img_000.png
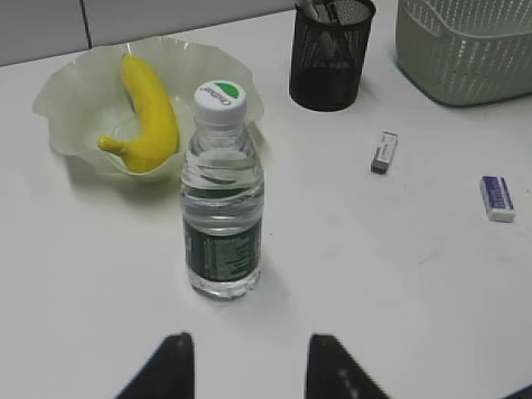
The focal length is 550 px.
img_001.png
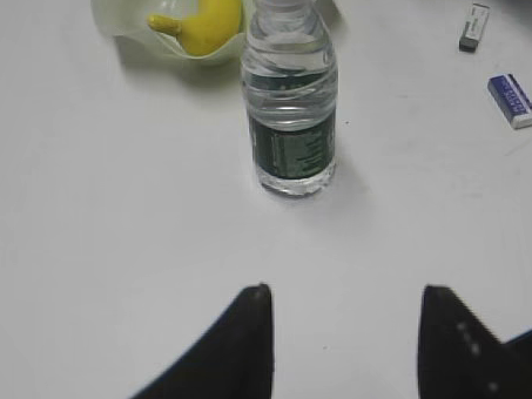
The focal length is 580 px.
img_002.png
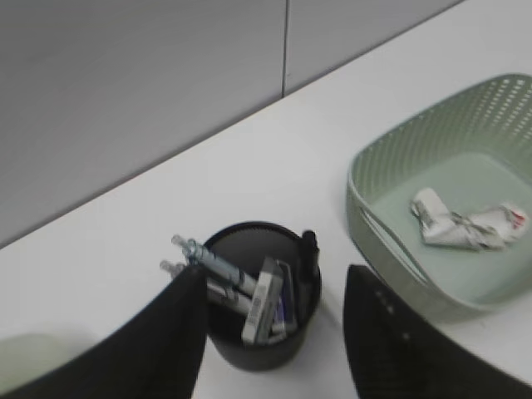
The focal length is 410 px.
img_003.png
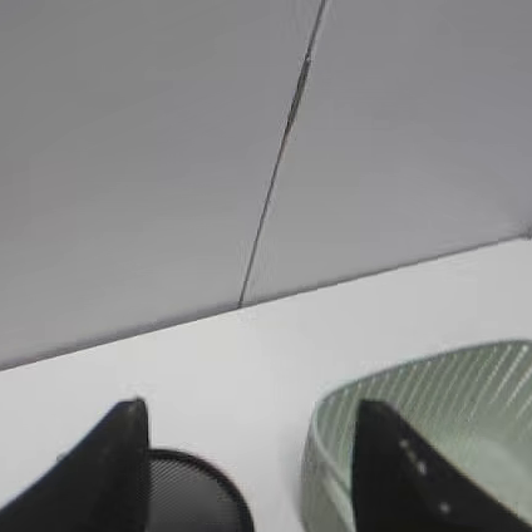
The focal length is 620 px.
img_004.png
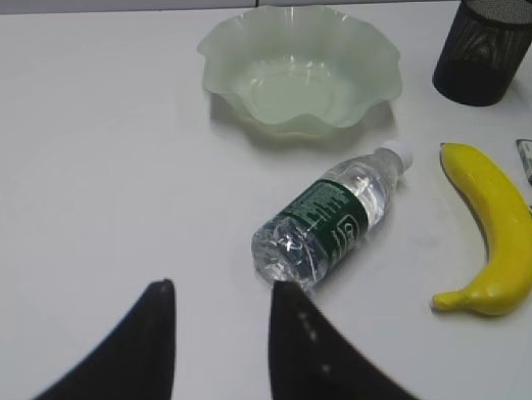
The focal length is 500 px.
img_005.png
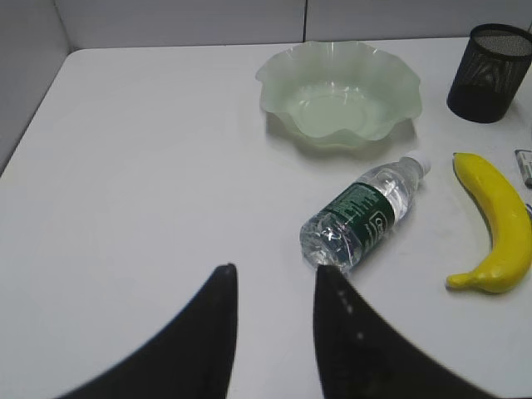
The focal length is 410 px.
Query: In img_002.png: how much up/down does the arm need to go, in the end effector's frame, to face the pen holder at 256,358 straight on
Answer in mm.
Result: Approximately 107mm down.
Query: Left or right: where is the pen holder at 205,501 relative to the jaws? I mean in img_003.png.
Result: I'm going with left.
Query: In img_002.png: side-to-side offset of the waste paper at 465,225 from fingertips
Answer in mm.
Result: Roughly 164mm right.
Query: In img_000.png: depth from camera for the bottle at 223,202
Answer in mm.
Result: 349mm or so.
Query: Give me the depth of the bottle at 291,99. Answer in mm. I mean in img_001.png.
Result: The depth is 325mm.
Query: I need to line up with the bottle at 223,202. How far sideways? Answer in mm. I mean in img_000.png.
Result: About 13mm left, I think.
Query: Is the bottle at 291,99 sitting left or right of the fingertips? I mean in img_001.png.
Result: Left!
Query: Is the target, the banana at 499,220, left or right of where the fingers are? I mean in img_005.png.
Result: Confirmed: right.
